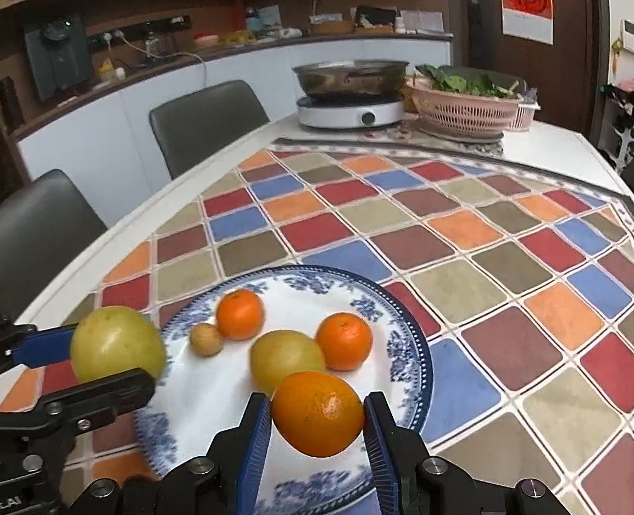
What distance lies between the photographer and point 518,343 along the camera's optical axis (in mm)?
227

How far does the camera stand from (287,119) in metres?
0.860

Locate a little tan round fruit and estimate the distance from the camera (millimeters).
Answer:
(206, 339), 241 millimeters

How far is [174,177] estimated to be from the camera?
77.5 cm

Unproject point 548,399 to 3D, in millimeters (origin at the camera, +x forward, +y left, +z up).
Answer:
(184, -166, -93)

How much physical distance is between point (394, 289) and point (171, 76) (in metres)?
1.209

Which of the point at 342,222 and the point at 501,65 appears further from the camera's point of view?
the point at 501,65

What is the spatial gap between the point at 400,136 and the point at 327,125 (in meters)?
0.152

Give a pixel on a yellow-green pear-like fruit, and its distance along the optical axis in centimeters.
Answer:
(285, 359), 19.1 centimeters

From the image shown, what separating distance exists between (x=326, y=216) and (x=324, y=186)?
0.088m

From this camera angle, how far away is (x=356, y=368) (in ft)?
0.739

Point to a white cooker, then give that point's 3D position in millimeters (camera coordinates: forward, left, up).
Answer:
(337, 116), at (660, -42, 293)

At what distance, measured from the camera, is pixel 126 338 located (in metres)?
0.129

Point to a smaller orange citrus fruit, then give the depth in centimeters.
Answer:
(318, 414), 10.2 centimeters

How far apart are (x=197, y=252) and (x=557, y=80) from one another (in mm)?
2307

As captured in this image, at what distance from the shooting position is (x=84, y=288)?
36.3 cm

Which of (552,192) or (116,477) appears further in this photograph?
(552,192)

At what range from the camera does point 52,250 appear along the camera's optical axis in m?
0.642

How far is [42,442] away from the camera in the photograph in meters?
0.072

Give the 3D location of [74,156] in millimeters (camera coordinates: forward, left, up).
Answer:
(792, 709, 334)
